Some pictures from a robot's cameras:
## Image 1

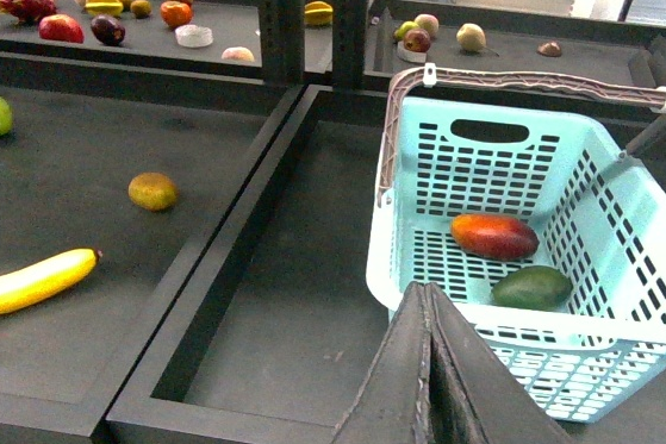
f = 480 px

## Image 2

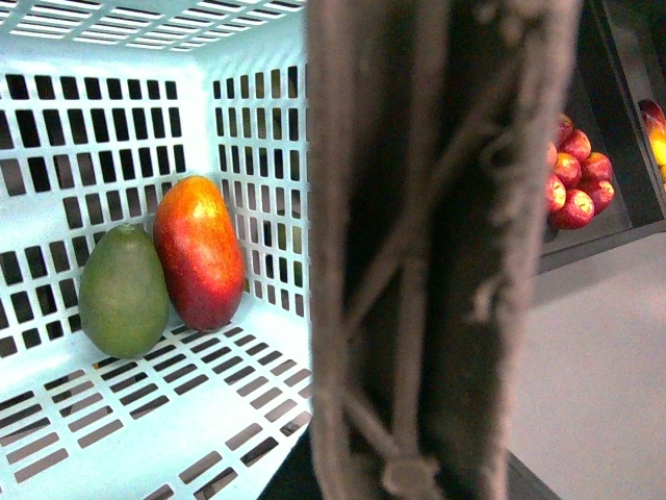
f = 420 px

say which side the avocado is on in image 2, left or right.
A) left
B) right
A
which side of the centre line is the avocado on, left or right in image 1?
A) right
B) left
A
